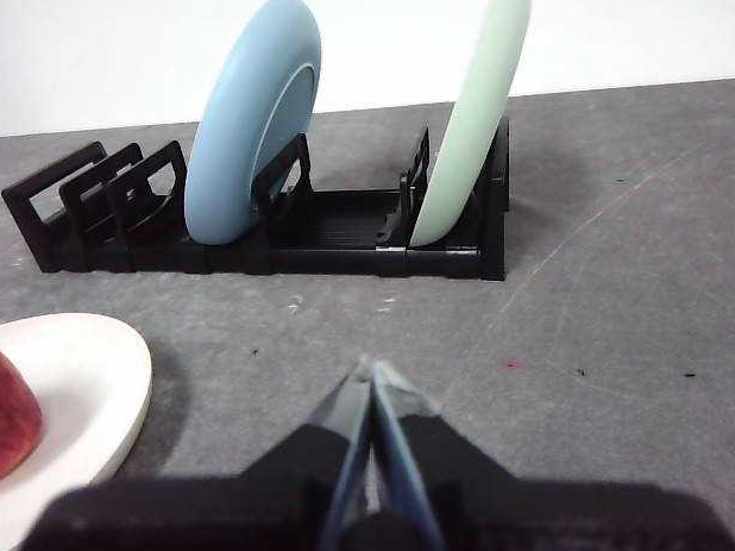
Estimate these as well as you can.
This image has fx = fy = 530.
So which is further, the spot at <546, 426> or the spot at <322, 138>?
The spot at <322, 138>.
So which is further, the spot at <352, 127> or the spot at <19, 464>?
The spot at <352, 127>.
So which is further, the spot at <196, 379> or the spot at <215, 442>?
The spot at <196, 379>.
Camera distance of the spot at <401, 349>? I need it in cm.
About 33 centimeters.
How far off is the spot at <215, 442> from the spot at <19, 464>? I need it in cm.
About 11 centimeters.
